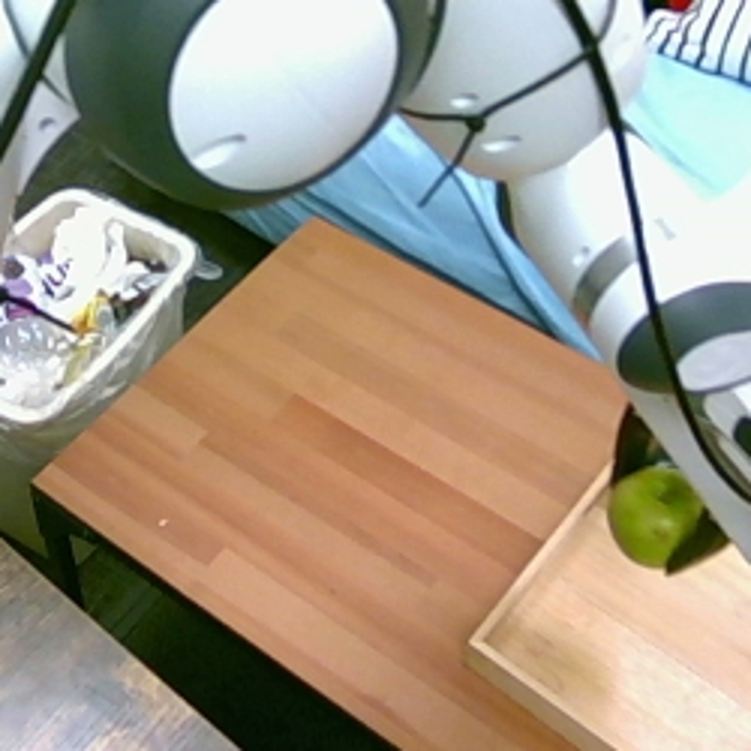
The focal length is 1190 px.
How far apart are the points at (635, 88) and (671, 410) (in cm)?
38.6
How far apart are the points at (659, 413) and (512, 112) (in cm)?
43.3
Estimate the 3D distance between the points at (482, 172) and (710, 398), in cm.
31.1
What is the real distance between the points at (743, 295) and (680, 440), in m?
0.21
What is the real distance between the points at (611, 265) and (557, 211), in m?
0.05
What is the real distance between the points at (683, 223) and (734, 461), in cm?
19.8
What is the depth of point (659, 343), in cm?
62.6
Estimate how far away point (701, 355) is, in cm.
63.0
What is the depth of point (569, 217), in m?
0.68
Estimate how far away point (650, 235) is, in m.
0.64
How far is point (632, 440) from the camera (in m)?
0.87
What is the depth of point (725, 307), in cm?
61.5
